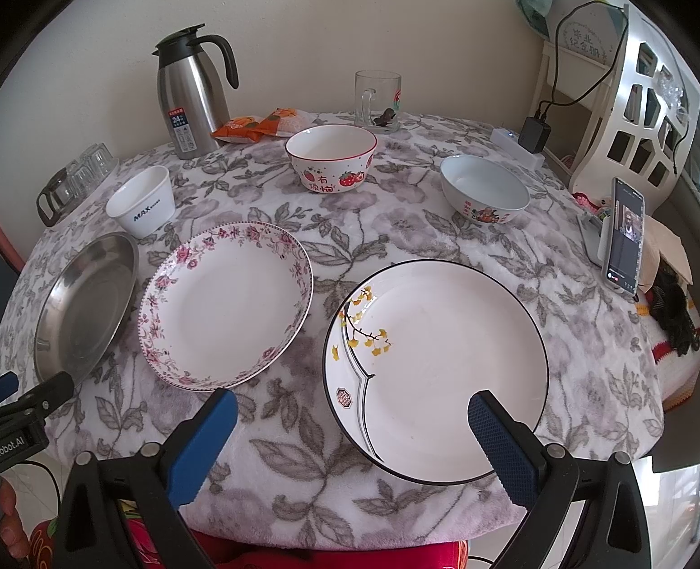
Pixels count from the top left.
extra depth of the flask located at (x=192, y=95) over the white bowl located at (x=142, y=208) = 68 mm
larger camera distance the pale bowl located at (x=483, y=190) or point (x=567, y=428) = the pale bowl located at (x=483, y=190)
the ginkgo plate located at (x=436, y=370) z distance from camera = 209 mm
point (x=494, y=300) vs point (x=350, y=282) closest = point (x=494, y=300)
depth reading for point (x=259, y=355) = 215 mm
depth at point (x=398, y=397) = 197 mm
